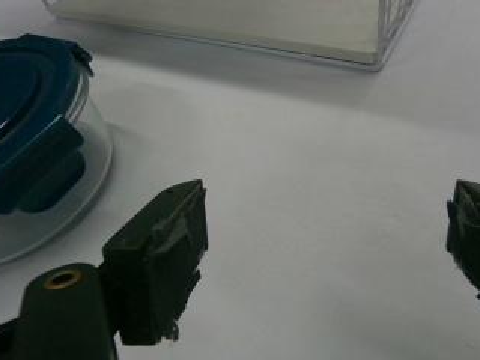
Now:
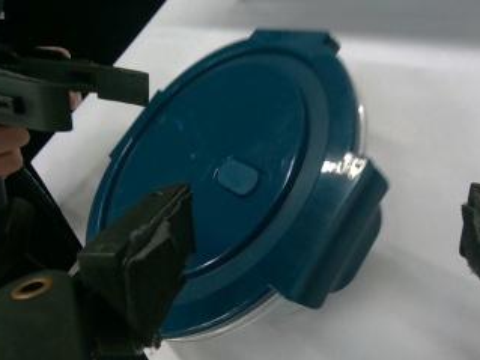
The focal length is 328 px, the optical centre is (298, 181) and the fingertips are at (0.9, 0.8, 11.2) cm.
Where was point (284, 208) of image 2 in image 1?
out of view
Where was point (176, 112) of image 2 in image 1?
out of view
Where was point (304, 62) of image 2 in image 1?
[47, 56]
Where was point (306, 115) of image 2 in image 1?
[37, 86]
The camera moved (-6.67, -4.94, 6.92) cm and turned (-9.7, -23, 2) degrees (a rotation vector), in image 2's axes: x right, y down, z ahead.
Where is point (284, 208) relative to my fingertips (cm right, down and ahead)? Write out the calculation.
In image 1: out of view, so can't triangulate
Depth ~ 11.1 cm
Right of the camera = (x - centre x) * depth / focal length = (284 - 298) * 11.1 / 328 = -0.5 cm
Down from the camera = (y - centre y) * depth / focal length = (208 - 181) * 11.1 / 328 = 0.9 cm
Offset = (right, down, depth) - fingertips = (-0.5, 0.9, 11.1) - (0.9, 0.8, 11.2) = (-1.4, 0.1, -0.1) cm
Between the fingers? yes
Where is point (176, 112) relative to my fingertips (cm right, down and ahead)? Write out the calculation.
In image 1: out of view, so can't triangulate
Depth ~ 17.1 cm
Right of the camera = (x - centre x) * depth / focal length = (176 - 298) * 17.1 / 328 = -6.4 cm
Down from the camera = (y - centre y) * depth / focal length = (112 - 181) * 17.1 / 328 = -3.6 cm
Offset = (right, down, depth) - fingertips = (-6.4, -3.6, 17.1) - (0.9, 0.8, 11.2) = (-7.3, -4.4, 5.9) cm
Between the fingers? no
